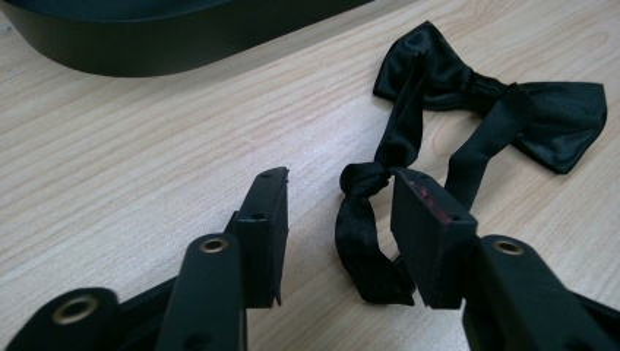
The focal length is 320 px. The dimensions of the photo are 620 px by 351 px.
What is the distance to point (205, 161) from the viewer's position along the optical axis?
134 millimetres

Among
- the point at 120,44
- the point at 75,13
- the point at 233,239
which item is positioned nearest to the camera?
the point at 233,239

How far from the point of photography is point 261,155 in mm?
137

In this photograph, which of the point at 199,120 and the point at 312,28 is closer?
the point at 199,120

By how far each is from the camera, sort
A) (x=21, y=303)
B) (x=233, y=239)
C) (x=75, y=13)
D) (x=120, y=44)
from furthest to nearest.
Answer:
(x=75, y=13)
(x=120, y=44)
(x=21, y=303)
(x=233, y=239)

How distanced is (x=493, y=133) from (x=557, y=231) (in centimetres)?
5.2

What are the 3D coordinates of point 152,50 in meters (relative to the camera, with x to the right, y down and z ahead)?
(-0.071, -0.057, 0.142)

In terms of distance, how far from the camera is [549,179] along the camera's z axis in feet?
0.461

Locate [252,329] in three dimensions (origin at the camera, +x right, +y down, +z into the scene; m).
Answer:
(-0.019, 0.051, 0.105)

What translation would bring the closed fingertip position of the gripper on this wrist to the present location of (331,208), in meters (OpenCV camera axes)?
(-0.001, 0.006, 0.014)

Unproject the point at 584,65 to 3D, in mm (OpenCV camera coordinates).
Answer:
(155, -63, 179)

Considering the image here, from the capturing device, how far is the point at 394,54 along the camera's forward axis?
0.517 ft

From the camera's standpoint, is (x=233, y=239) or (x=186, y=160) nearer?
(x=233, y=239)

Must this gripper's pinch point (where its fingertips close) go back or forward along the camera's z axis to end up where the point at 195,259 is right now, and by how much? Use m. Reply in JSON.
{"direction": "back", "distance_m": 0.048}

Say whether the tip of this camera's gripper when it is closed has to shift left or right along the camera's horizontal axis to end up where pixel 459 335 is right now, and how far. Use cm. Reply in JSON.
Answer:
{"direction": "right", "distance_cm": 4.1}

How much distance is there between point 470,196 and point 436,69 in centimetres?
6.6

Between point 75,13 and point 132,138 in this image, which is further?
point 75,13

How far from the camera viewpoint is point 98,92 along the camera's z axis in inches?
5.85

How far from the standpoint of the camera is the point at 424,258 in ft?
0.256

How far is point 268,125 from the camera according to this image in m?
0.145

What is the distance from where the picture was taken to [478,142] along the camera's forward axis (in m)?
0.116

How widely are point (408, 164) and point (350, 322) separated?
0.197 ft

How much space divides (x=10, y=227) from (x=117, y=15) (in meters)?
0.121

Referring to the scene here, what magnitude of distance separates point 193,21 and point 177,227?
89 mm

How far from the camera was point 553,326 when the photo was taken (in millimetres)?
48

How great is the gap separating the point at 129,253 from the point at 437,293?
0.339ft

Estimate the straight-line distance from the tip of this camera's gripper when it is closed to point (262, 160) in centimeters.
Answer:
4.0
